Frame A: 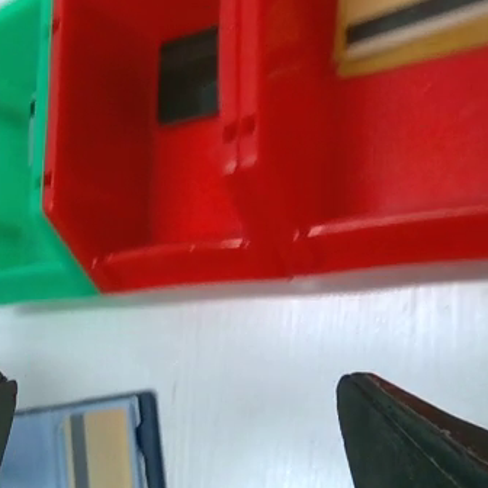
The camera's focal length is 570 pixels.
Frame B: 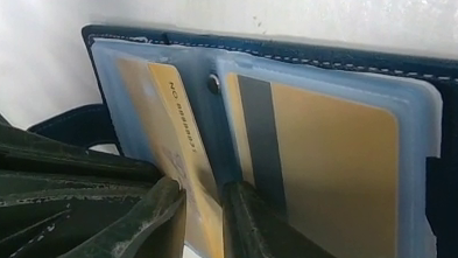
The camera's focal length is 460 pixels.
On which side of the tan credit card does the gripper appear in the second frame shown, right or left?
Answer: left
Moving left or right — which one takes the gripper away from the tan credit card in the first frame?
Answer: right
